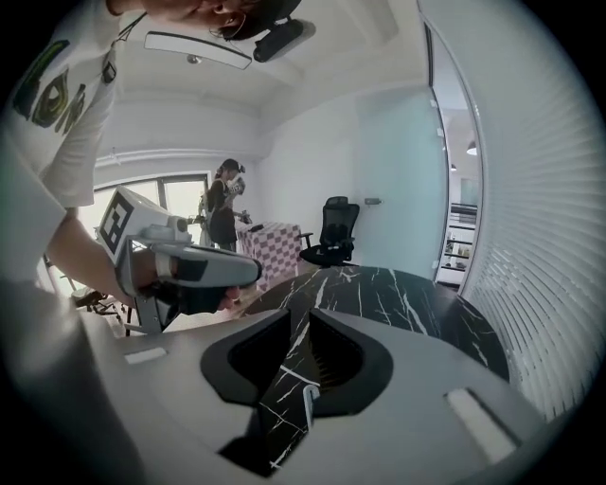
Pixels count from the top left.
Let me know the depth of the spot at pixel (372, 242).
1.70 meters

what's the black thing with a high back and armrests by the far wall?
It's an office chair.

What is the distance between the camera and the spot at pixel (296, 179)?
2.25 meters

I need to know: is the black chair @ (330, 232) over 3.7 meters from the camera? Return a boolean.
false

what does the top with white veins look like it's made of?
black marble or a marble-look laminate

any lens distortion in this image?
Yes, it's a strong fisheye view with dark, rounded corners.

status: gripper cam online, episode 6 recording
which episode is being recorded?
episode 6

